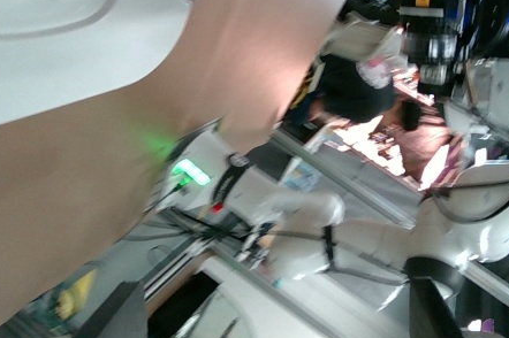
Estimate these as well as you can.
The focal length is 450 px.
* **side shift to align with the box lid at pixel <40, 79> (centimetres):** left 18
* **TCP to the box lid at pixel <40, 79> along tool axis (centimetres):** 15
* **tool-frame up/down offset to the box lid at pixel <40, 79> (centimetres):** up 8
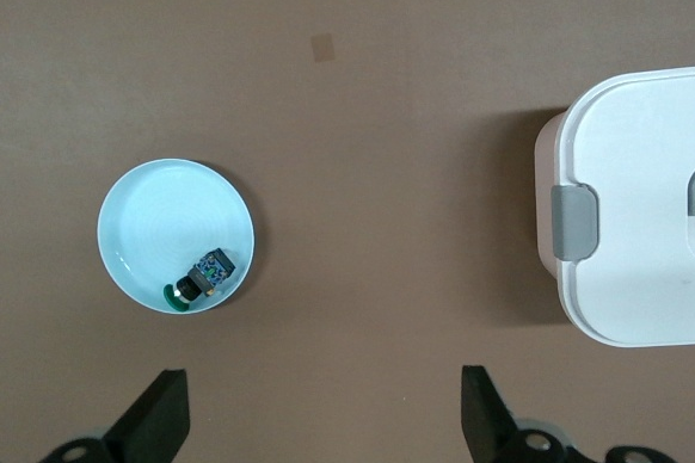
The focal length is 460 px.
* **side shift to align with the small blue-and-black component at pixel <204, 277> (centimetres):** left 17
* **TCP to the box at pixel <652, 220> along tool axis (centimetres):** 22
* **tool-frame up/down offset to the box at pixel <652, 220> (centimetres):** up 3
